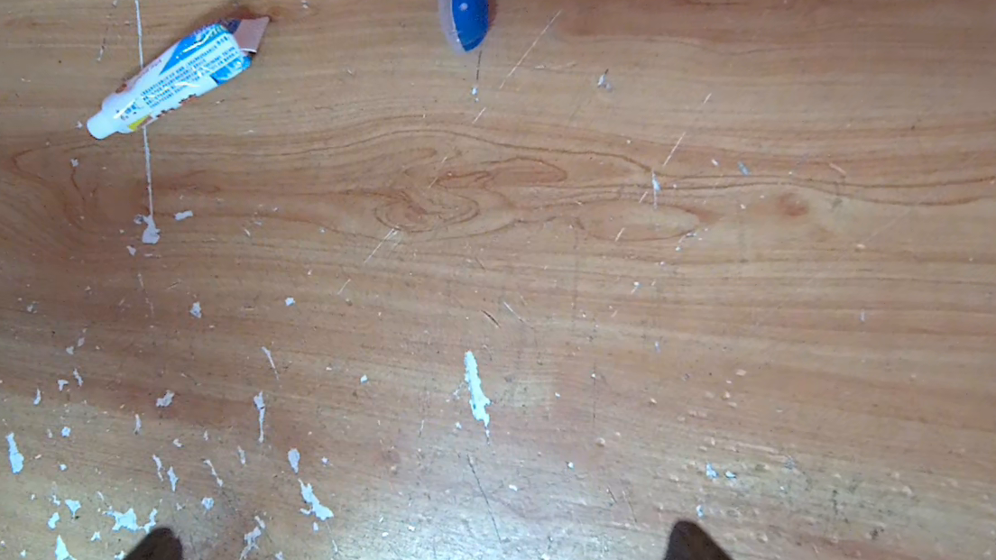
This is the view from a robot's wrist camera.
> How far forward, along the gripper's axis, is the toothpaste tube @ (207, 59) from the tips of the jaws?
20.7 cm.
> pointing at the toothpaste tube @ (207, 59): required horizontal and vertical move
Left: 10.0 cm; up: 2.4 cm.
